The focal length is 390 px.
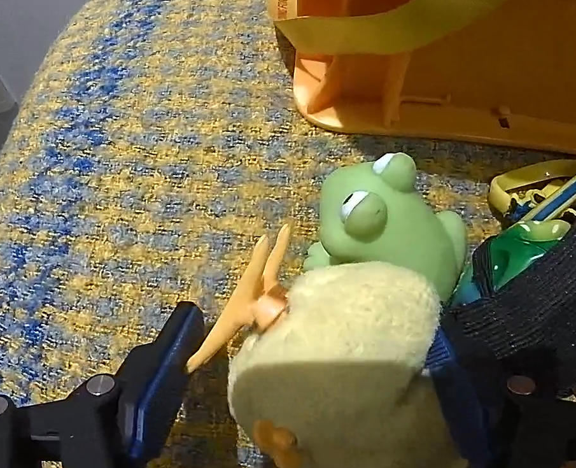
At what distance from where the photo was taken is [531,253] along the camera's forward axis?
0.320 feet

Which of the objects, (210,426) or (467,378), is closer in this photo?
(467,378)

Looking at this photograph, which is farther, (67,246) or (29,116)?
(29,116)

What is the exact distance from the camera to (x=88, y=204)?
157 millimetres

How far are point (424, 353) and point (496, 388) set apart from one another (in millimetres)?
22

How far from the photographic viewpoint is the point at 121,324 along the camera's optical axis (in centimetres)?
13.6

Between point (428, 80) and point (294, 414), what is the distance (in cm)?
14.3

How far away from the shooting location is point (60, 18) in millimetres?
388

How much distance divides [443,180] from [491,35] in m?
0.067

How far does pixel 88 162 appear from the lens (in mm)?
167

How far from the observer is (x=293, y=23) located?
150 millimetres

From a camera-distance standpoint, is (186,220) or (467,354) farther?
(186,220)

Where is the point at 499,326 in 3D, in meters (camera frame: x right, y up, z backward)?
(0.059, -0.027, -0.096)

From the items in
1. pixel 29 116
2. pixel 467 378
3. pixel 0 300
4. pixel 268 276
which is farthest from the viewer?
pixel 29 116

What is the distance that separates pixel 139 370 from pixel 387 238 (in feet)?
0.257

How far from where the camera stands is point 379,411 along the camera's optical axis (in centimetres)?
8.7

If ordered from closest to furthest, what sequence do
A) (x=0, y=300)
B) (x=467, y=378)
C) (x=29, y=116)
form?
(x=467, y=378) → (x=0, y=300) → (x=29, y=116)

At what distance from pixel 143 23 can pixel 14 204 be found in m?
0.140

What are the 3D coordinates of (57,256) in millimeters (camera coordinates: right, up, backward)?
(-99, -11, -147)

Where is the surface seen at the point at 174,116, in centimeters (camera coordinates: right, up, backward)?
(-5.5, 5.6, -17.8)

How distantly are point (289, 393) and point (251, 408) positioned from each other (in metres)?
0.013

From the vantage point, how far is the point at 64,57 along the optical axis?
0.204 meters

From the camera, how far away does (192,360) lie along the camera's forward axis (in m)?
0.100
